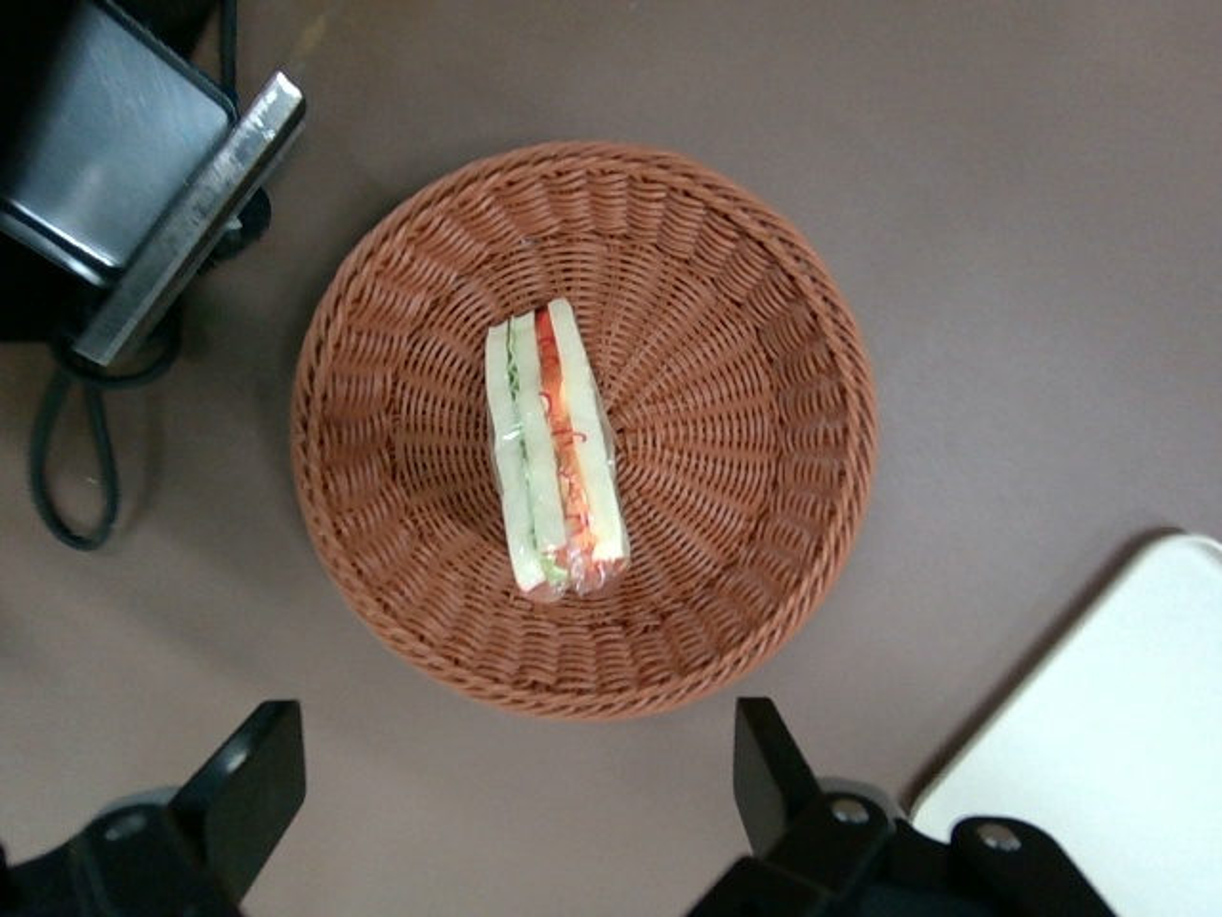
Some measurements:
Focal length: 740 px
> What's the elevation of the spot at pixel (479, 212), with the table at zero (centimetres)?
~4.2 centimeters
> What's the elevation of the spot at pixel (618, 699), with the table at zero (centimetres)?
~5.8 centimeters
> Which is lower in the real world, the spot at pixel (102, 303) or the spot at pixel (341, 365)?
The spot at pixel (341, 365)
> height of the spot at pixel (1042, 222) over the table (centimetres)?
~0.0 centimeters
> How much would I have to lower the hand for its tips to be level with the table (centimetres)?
~27.3 centimeters
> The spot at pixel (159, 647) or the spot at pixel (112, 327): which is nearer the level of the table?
The spot at pixel (159, 647)
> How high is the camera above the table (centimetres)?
~42.5 centimeters
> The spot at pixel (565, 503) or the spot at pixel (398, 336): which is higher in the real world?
The spot at pixel (565, 503)
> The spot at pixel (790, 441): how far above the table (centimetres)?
~1.7 centimeters
